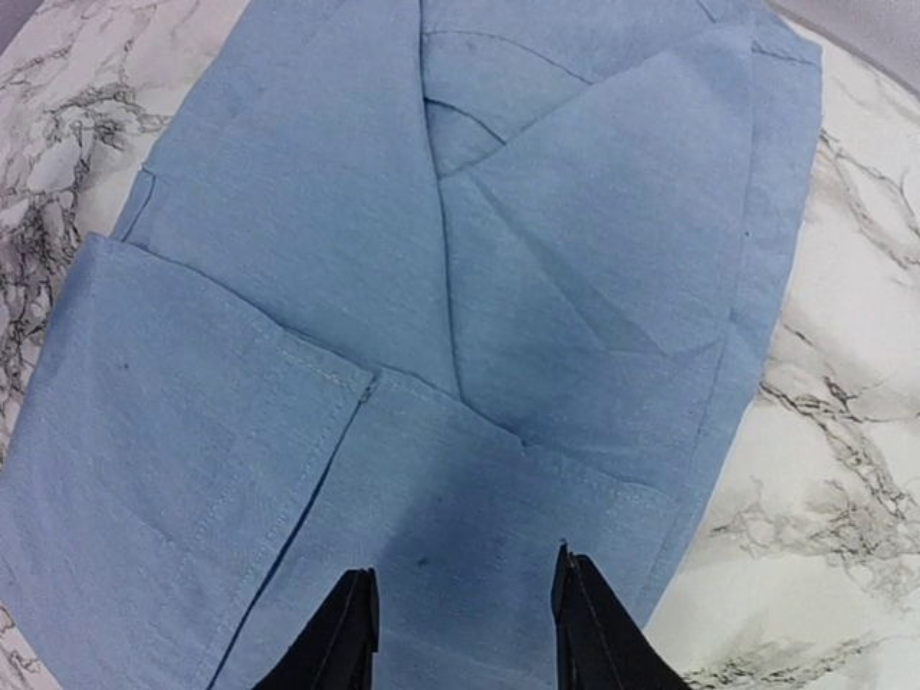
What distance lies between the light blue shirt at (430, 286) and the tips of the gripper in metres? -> The light blue shirt at (430, 286) is 0.09 m away.
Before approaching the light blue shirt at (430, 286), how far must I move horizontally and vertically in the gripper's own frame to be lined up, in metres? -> To line the gripper up with the light blue shirt at (430, 286) in its own frame, it should move 0.01 m left and 0.03 m up.
